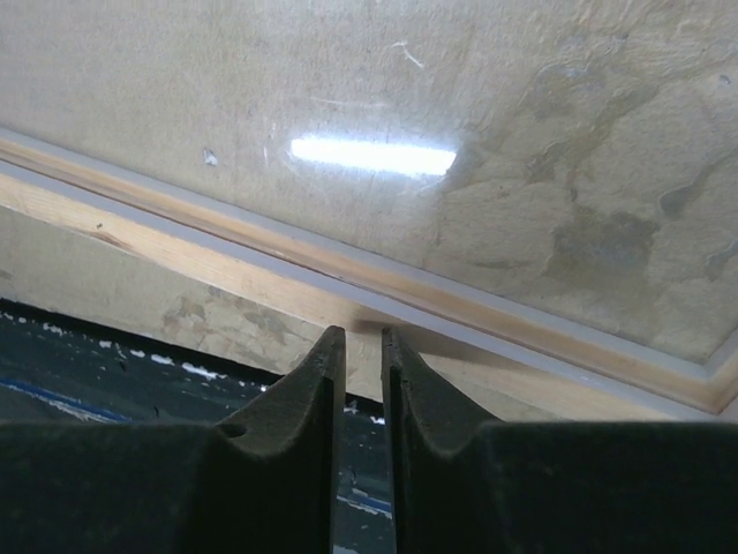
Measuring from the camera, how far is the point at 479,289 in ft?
0.510

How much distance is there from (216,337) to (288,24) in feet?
0.442

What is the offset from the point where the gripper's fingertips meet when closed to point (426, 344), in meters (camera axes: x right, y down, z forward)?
(0.020, 0.004, 0.010)

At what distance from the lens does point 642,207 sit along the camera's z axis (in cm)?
12.5

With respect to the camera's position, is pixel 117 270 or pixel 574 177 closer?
pixel 574 177

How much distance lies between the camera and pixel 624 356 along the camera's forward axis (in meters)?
0.148

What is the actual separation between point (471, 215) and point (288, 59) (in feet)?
0.216

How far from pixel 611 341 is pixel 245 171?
4.93 inches

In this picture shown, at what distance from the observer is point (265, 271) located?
15.8 centimetres

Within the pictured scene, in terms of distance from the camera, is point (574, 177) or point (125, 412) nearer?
point (574, 177)

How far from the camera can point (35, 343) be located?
276 millimetres

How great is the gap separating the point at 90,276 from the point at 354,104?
15.8cm

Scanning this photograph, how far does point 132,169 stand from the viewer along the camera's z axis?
179mm

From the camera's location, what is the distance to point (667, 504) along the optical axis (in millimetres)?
31

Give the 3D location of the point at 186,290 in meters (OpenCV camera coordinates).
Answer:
(-0.076, 0.006, 0.207)

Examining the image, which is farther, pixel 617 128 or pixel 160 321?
pixel 160 321

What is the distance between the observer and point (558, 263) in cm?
14.2

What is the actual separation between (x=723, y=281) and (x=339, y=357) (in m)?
0.101

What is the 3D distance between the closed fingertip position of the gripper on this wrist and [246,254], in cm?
4.7

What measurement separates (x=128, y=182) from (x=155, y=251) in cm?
2.9

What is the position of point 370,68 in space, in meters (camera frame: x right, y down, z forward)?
(0.000, -0.054, 0.130)

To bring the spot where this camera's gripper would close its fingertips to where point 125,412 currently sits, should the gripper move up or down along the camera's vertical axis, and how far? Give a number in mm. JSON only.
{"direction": "down", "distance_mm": 58}

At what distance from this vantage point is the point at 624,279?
5.40 inches

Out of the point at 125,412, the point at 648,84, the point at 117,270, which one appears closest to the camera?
the point at 648,84

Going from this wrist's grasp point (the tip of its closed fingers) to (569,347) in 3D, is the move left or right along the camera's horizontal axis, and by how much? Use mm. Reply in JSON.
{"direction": "right", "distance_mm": 63}

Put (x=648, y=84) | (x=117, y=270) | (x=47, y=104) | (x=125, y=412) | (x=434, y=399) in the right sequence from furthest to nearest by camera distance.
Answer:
(x=125, y=412) → (x=117, y=270) → (x=47, y=104) → (x=648, y=84) → (x=434, y=399)

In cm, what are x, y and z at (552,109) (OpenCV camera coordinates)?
(4.4, -4.0, 12.0)
